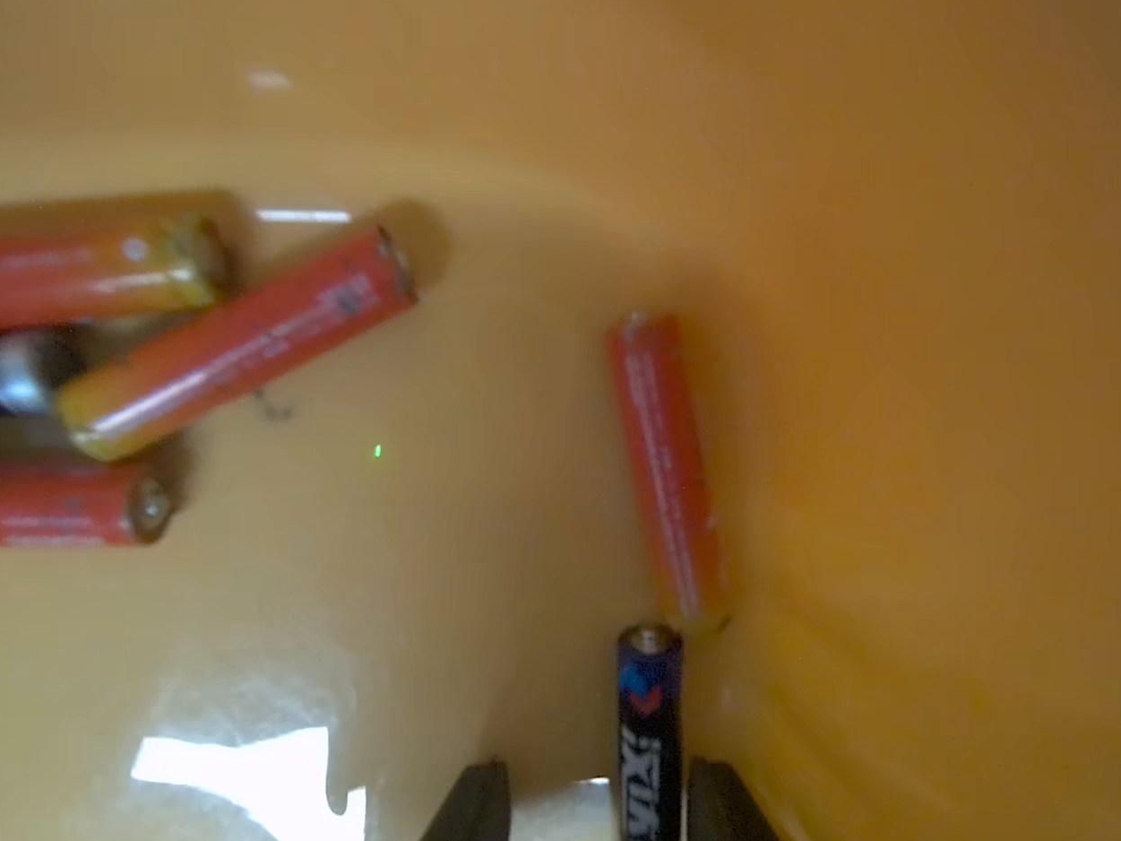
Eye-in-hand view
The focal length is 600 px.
the batteries at (237, 346) size along longest axis - 4.5 centimetres
camera range to the batteries at (237, 346) - 7.4 centimetres
the black battery at (650, 772) distance from lens - 8.9 centimetres
